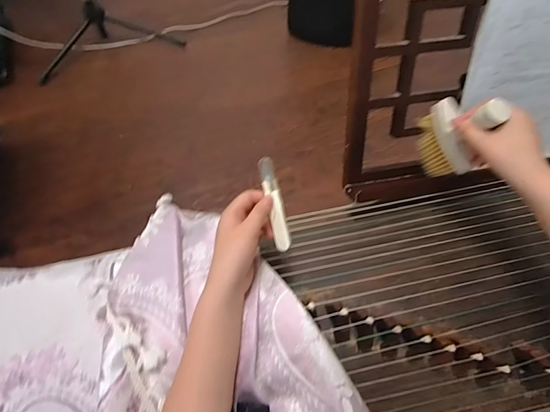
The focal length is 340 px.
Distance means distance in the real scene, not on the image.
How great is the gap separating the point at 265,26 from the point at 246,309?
1233 millimetres

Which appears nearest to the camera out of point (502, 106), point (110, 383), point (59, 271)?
point (110, 383)

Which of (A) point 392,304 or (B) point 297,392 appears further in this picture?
(A) point 392,304

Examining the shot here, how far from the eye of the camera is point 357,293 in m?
0.456

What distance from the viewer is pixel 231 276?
0.352 m

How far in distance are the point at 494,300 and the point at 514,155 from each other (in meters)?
0.184

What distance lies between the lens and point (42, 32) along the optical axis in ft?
4.486

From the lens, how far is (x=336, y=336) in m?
0.422

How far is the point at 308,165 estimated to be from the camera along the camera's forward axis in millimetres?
959

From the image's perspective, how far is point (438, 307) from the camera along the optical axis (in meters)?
0.441

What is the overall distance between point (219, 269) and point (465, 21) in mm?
437

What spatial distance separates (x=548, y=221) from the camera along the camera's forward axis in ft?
1.187

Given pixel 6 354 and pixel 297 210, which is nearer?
pixel 6 354

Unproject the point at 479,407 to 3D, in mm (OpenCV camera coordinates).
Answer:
(243, 240, 405)

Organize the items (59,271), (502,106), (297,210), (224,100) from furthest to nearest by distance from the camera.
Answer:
(224,100) → (297,210) → (59,271) → (502,106)

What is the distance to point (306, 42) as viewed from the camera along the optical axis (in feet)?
4.210

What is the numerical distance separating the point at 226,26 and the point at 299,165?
0.730 metres

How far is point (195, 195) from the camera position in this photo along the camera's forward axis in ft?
3.018

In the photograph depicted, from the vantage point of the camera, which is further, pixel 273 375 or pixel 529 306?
pixel 529 306

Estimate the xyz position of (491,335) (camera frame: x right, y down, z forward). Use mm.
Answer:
(268, 161, 421)

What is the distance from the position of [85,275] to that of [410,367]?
1.340ft

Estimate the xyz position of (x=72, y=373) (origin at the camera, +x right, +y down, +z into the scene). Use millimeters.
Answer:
(-226, 187, 379)

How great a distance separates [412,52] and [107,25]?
1230 mm
